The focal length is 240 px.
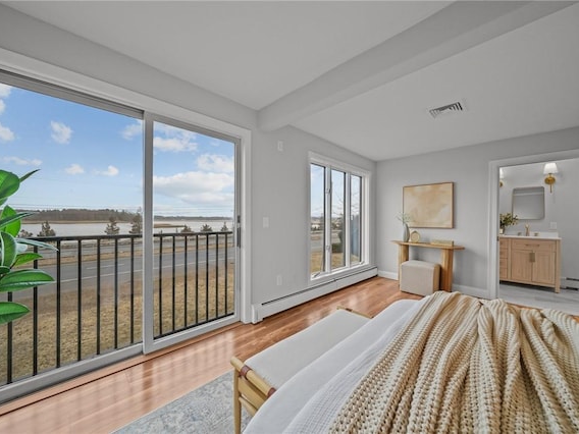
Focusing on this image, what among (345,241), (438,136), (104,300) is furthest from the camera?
(345,241)

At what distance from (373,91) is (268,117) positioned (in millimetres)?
1083

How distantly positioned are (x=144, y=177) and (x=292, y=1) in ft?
5.44

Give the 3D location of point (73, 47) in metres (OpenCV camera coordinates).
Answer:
(-1.46, -1.15, 1.62)

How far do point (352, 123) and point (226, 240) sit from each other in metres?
2.11

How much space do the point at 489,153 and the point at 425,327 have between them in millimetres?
3685

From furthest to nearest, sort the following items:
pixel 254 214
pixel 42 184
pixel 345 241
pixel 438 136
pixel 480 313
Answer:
1. pixel 345 241
2. pixel 438 136
3. pixel 254 214
4. pixel 42 184
5. pixel 480 313

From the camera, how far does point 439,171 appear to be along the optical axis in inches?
162

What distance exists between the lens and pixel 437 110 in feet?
8.69

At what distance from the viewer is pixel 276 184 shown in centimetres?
296

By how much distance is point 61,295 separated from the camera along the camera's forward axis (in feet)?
6.20

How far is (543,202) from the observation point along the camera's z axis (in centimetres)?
453

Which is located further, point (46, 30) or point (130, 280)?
point (130, 280)

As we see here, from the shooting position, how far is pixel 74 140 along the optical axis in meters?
1.79

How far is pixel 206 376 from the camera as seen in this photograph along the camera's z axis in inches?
70.1

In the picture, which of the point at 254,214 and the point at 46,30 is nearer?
the point at 46,30

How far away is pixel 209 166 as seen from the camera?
8.08 feet

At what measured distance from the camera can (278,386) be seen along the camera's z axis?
3.50 feet

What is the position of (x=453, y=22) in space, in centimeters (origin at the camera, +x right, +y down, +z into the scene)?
(94, -112, 140)

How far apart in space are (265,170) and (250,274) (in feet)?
3.95

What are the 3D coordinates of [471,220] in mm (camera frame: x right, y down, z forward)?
(2859, 53, 3805)

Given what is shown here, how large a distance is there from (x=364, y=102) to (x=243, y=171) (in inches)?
57.8

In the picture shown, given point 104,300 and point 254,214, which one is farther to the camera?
point 254,214
